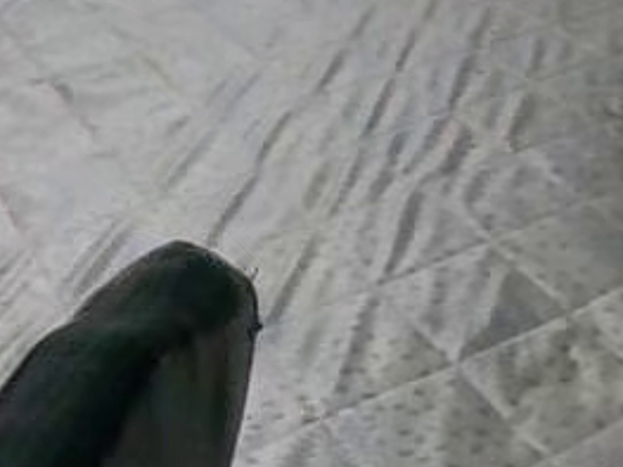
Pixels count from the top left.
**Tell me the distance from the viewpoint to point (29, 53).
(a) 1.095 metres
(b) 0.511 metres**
a

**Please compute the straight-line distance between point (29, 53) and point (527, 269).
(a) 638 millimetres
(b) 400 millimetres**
a

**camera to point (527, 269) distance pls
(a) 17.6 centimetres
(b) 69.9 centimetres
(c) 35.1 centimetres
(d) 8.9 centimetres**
b

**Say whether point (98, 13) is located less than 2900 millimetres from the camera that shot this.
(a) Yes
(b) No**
a

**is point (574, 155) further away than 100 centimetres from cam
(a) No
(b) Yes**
a

